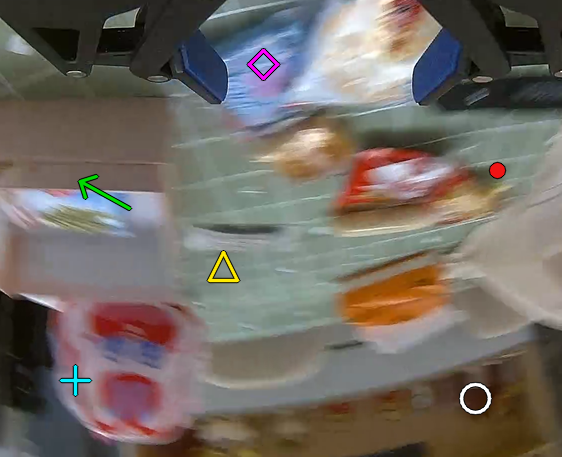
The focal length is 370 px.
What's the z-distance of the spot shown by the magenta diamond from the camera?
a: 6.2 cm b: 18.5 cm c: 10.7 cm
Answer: b
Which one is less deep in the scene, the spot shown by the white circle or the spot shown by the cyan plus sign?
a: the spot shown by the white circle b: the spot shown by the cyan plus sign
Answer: b
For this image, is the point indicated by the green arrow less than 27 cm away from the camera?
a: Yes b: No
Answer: a
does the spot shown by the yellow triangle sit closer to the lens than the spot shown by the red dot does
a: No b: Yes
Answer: a
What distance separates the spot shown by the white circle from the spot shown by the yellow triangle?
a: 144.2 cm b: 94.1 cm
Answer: a
